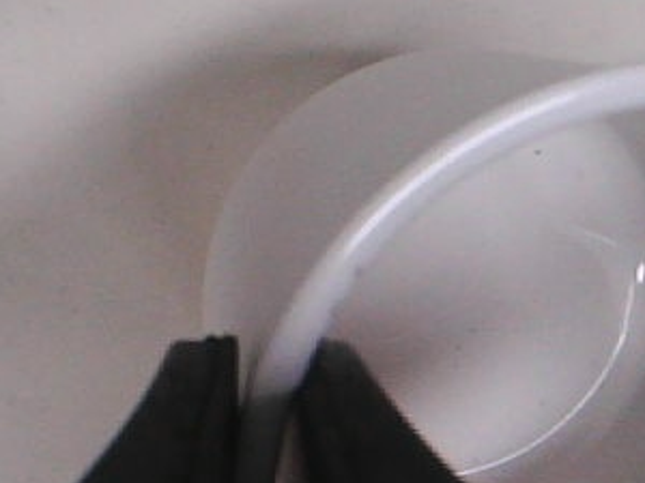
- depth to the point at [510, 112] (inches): 3.9
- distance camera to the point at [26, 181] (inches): 8.0
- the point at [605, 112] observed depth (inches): 4.1
